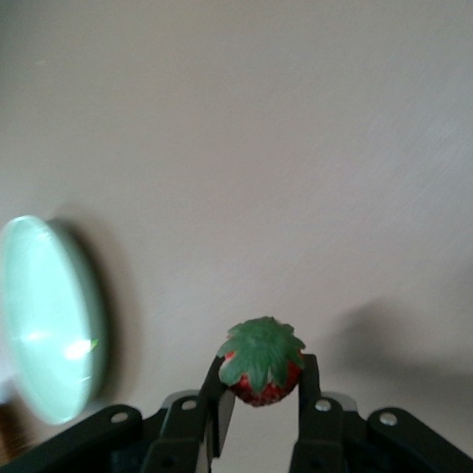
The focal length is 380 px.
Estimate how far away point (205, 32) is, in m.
0.232
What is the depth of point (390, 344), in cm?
17.9
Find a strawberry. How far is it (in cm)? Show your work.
Pixel: (262, 370)
Opposite edges: (241, 398), (281, 322)
Apparent span = √((281 − 241)² + (398 − 322)²) = 86 px
Physical span ≈ 3.3 cm
Depth = focal length × physical span ÷ apparent span = 380 × 3.3 ÷ 86 = 14.6 cm
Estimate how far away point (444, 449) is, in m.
0.097
